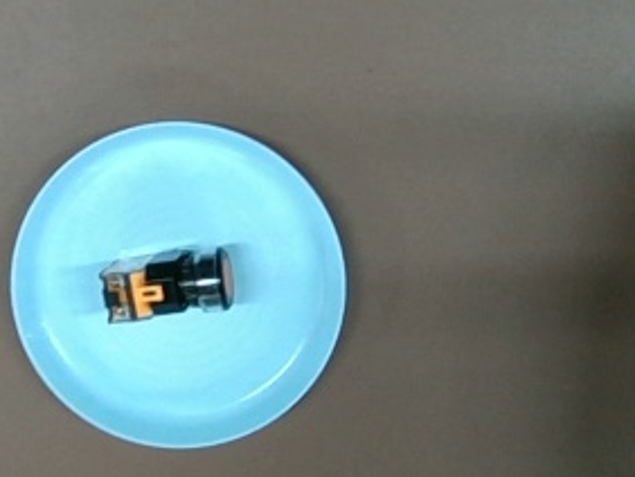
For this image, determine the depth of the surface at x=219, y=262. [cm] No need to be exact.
About 46 centimetres.
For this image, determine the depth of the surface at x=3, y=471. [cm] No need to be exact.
About 50 centimetres.
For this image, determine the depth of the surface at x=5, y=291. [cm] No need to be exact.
About 48 centimetres.
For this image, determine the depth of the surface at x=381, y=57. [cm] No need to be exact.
About 48 centimetres.
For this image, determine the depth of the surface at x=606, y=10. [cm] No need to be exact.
About 49 centimetres.
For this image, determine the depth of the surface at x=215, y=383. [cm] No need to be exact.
About 50 centimetres.
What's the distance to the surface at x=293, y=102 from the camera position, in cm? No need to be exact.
About 48 centimetres.
